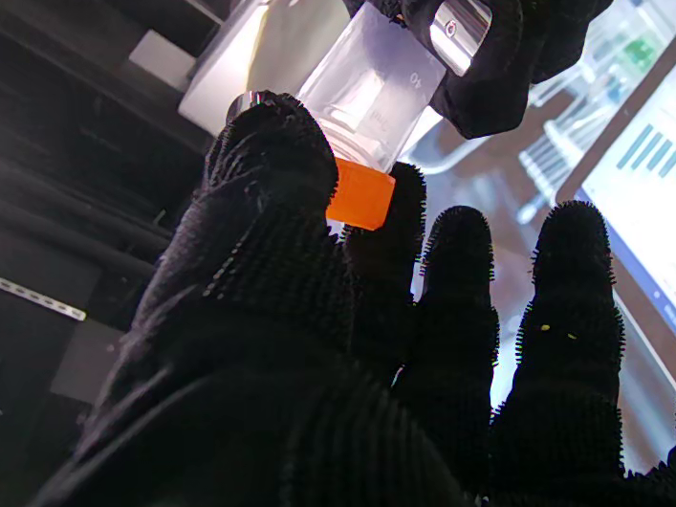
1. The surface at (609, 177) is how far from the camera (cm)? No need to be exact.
74 cm
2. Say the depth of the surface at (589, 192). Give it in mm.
758 mm
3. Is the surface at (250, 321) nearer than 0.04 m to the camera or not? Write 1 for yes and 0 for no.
0
